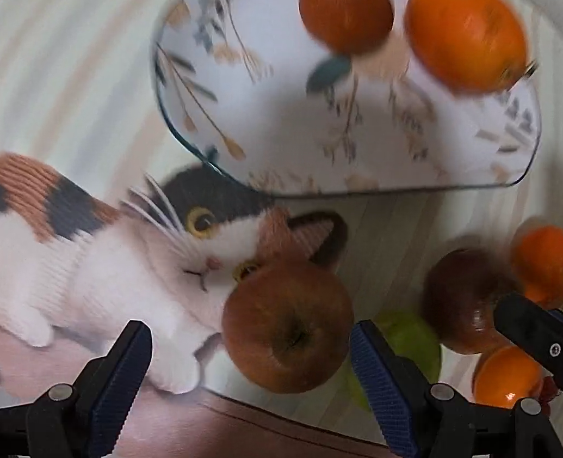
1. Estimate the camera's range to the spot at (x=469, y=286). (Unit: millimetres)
It's 172 millimetres away.
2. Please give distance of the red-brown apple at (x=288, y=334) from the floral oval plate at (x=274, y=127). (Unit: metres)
The distance is about 0.112 metres.
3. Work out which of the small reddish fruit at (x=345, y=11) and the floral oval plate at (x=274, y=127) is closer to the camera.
The small reddish fruit, it seems.
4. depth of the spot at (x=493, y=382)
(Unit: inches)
7.7 inches, roughly.
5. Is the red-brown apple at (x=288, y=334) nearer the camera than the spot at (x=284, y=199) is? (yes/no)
Yes
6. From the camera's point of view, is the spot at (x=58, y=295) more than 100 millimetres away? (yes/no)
Yes
